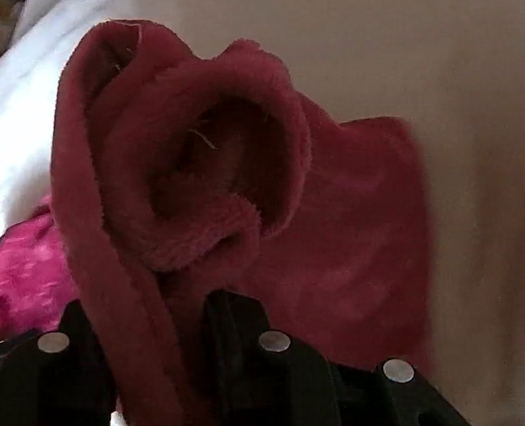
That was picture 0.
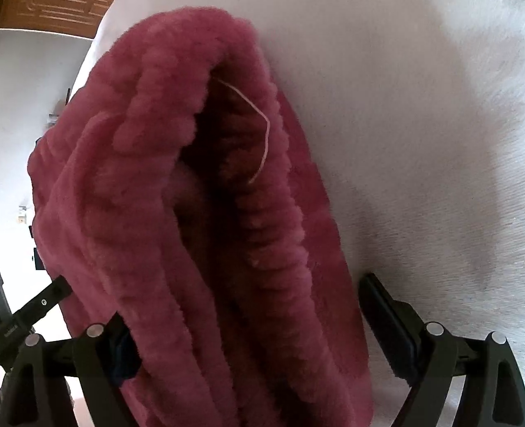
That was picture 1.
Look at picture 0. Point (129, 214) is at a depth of 0.092 m.
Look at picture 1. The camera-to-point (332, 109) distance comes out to 0.093 m.
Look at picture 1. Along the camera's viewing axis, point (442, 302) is 0.076 m out.
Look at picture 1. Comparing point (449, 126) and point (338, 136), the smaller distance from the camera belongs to point (449, 126).
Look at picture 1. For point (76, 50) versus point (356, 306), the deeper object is point (76, 50).
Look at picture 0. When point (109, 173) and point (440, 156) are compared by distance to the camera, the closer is point (109, 173).
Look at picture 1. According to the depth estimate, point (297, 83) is 0.100 m from the camera.
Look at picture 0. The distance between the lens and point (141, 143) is 0.095 m.
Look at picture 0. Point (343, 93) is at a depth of 0.289 m.
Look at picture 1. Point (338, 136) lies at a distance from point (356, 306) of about 0.073 m.
